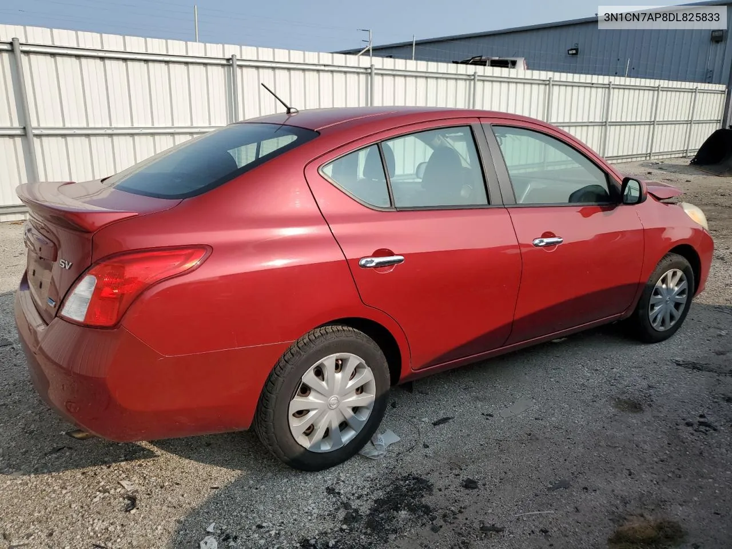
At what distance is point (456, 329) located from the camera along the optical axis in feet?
10.1

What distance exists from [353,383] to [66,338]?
1.22 metres

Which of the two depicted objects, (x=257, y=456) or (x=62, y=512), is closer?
(x=62, y=512)

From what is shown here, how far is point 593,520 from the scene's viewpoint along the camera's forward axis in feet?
8.01

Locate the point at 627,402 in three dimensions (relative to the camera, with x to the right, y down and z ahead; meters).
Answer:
(1.53, 0.75, 3.46)

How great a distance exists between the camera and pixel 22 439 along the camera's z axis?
297cm

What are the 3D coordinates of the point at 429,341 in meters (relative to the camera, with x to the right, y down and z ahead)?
(0.32, 0.34, 3.00)

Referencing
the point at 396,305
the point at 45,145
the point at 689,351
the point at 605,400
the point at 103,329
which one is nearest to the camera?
the point at 103,329

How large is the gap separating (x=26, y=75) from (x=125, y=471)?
25.2ft

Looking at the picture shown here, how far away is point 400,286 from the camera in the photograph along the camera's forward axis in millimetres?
2771

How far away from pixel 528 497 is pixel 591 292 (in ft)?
5.08

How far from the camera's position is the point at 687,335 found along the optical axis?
451 centimetres

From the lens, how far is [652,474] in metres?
2.75

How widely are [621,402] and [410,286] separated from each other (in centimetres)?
161

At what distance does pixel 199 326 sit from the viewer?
7.43 ft

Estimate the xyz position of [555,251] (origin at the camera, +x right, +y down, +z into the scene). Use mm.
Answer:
(1082, -132, 3365)

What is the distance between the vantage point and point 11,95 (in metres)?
8.33

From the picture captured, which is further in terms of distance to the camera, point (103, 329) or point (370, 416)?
point (370, 416)

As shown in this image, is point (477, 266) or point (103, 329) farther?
point (477, 266)

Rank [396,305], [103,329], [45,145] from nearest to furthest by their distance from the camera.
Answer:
[103,329] < [396,305] < [45,145]

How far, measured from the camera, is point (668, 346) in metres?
4.30

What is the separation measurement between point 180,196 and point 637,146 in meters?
20.3

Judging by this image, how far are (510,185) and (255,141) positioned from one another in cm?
142
